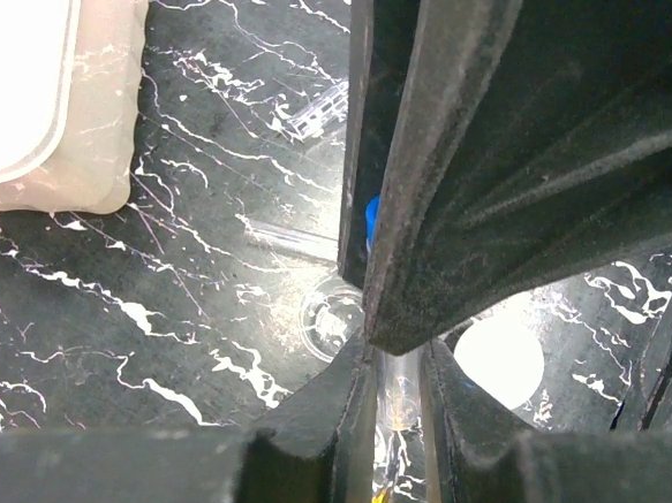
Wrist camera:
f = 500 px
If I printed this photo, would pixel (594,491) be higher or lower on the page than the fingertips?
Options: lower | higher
lower
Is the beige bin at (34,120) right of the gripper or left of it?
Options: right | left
left
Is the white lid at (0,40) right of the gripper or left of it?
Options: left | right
left
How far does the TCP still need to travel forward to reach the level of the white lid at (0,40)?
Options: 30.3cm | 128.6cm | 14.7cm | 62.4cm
14.7cm
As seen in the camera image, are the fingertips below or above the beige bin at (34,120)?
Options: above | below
below
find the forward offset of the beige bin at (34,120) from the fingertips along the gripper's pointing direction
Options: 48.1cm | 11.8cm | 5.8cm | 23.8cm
11.8cm
